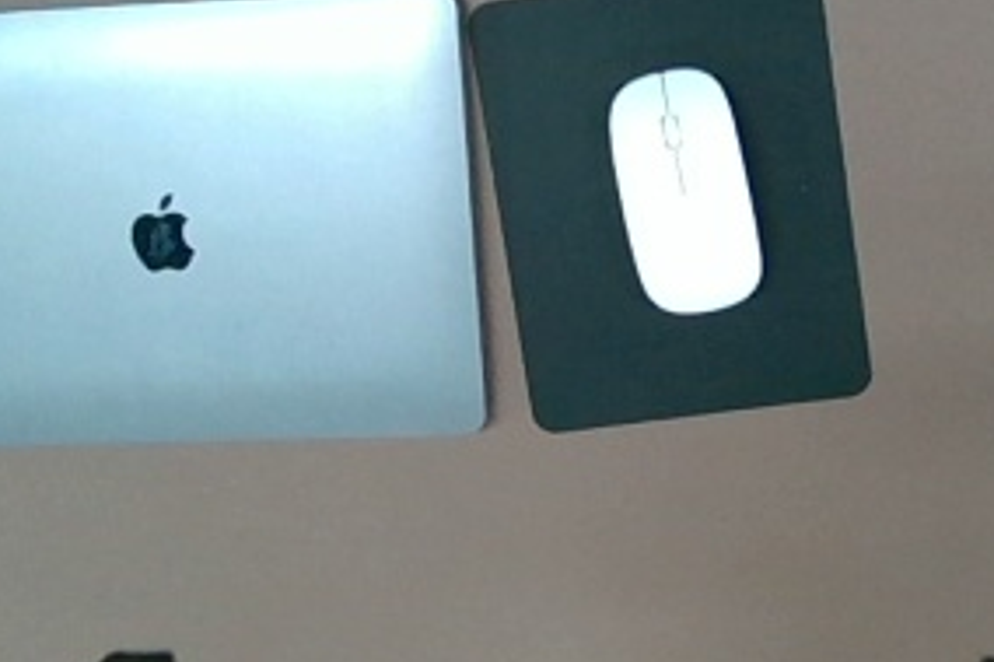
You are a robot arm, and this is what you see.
the white mouse depth from viewpoint ... 0.619 m
the laptop depth from viewpoint ... 0.648 m
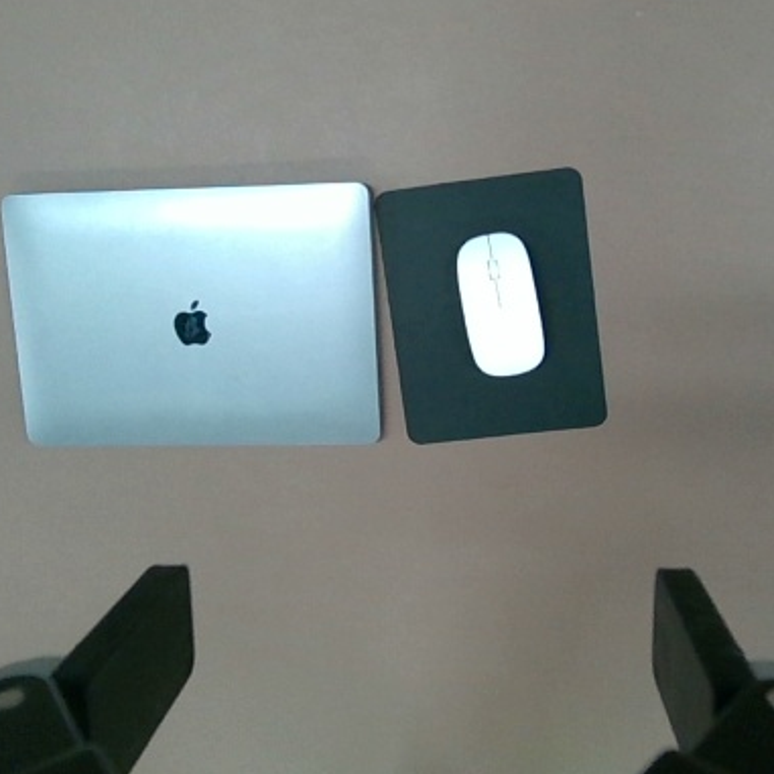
the laptop depth from viewpoint ... 0.639 m
the mouse depth from viewpoint ... 0.612 m
